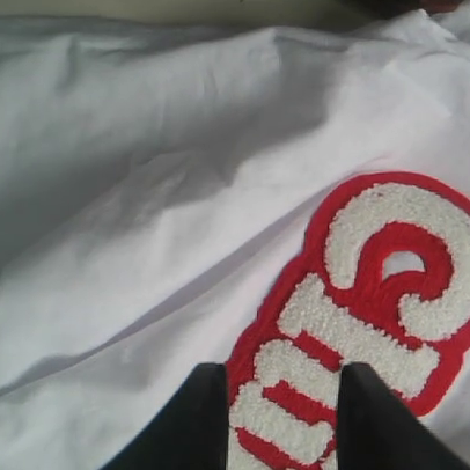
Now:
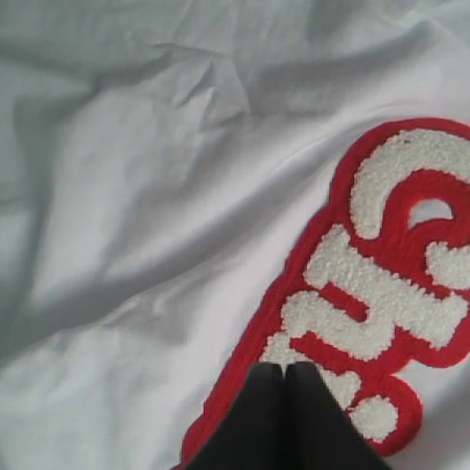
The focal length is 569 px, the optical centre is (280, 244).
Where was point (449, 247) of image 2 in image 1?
[421, 299]
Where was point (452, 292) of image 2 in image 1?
[423, 343]
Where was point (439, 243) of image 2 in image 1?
[411, 295]
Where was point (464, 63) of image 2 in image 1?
[436, 120]
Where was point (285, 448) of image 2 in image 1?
on the gripper
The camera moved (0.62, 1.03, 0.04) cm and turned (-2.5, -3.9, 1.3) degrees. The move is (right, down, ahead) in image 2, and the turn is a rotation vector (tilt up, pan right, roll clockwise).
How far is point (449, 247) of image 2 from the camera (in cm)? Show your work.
Same point in image 1: (421, 299)
Lens distortion: small
Corrected for the turn = (421, 299) rotated by (2.5, 3.9, -1.3) degrees = (463, 271)
Parallax in y = 271 - 247 = 24 px
Pixels from centre = 271 - 244 = 27 px
Depth = (focal length * move down - pixels from centre * move ahead) / parallax = (569 * 1.03 - 27 * 0.04) / 24 = (586.07 - 1.08) / 24 = 584.99 / 24 = 24.4 cm
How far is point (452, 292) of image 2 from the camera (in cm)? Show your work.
Same point in image 1: (423, 343)
Lens distortion: small
Corrected for the turn = (423, 343) rotated by (2.5, 3.9, -1.3) degrees = (466, 316)
Parallax in y = 316 - 292 = 24 px
Pixels from centre = 316 - 244 = 72 px
Depth = (focal length * move down - pixels from centre * move ahead) / parallax = (569 * 1.03 - 72 * 0.04) / 24 = (586.07 - 2.88) / 24 = 583.19 / 24 = 24.3 cm
